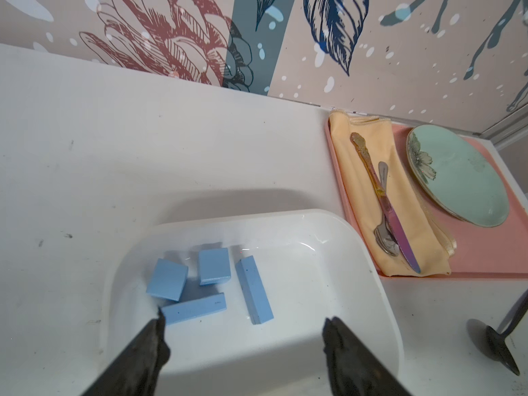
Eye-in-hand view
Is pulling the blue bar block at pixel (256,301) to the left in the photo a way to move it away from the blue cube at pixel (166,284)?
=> No.
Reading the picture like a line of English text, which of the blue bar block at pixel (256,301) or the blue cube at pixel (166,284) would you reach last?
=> The blue bar block.
